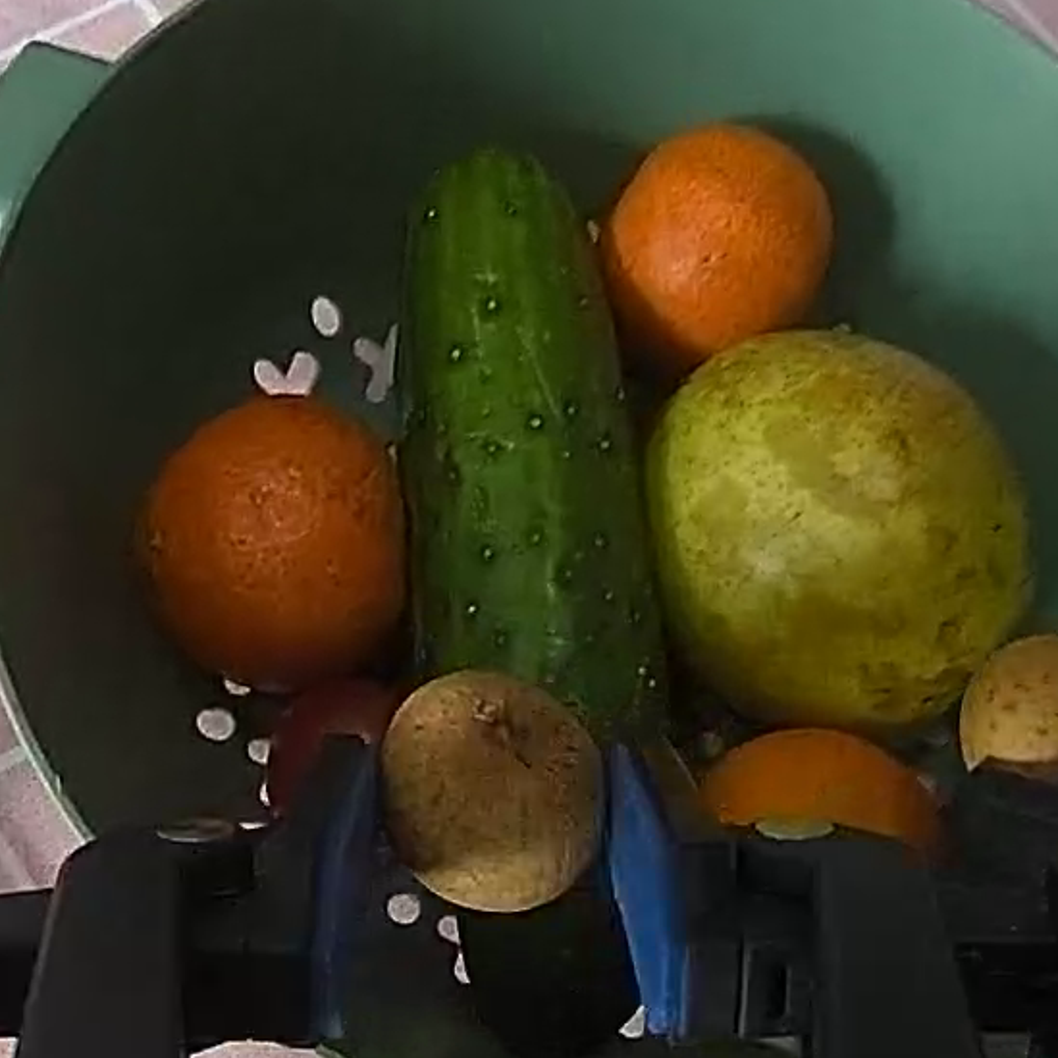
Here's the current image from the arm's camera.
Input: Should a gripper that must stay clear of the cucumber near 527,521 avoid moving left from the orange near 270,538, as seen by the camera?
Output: No
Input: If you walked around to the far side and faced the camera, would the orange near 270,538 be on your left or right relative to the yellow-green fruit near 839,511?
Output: Right
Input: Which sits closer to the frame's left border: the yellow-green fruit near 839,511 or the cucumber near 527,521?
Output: The cucumber
